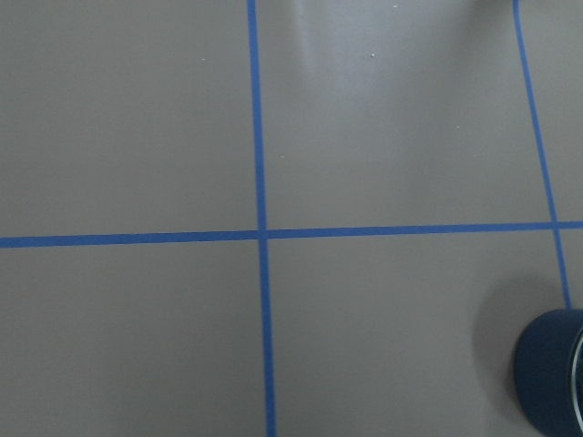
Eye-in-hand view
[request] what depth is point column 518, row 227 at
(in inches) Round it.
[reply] 22 in
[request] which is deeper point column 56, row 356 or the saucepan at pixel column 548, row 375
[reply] the saucepan at pixel column 548, row 375
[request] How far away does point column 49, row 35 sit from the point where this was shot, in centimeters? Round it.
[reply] 44 cm
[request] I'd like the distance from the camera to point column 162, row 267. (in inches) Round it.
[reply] 17 in
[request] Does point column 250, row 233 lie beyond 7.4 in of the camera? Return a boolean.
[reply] true
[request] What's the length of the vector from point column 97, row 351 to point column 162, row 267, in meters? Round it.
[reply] 0.10 m
